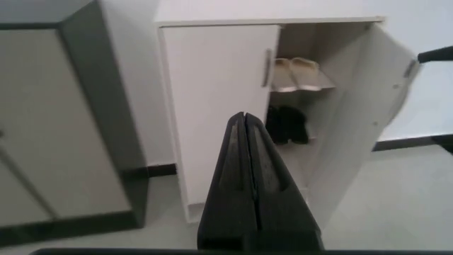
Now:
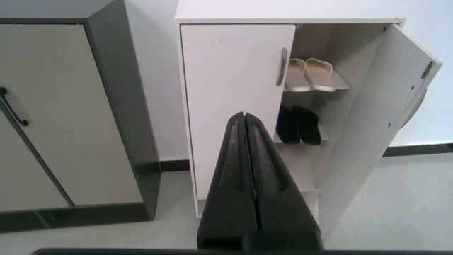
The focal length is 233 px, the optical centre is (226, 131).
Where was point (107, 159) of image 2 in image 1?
[91, 168]
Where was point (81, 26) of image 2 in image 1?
[54, 31]
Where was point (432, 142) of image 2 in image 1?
[416, 135]
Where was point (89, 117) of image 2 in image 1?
[69, 126]
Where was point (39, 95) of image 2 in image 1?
[13, 104]
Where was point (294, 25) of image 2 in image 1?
[276, 25]
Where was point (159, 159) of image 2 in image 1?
[147, 164]
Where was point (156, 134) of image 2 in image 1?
[142, 139]
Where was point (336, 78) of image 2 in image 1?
[322, 77]
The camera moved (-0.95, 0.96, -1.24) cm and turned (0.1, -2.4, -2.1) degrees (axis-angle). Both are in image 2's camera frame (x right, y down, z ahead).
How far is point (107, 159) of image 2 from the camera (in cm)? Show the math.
Same point in image 1: (91, 168)
Lens distortion: small
Corrected for the turn = (91, 168) rotated by (-0.1, 2.4, 2.1) degrees = (102, 163)
Parallax in x = 102 - 107 = -5 px, too small to triangulate
Estimated depth ~ 68.5 cm
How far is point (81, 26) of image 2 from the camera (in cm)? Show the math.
Same point in image 1: (54, 31)
Lens distortion: small
Corrected for the turn = (54, 31) rotated by (-0.1, 2.4, 2.1) degrees = (72, 28)
Parallax in x = 72 - 81 = -9 px, too small to triangulate
Estimated depth ~ 45.9 cm
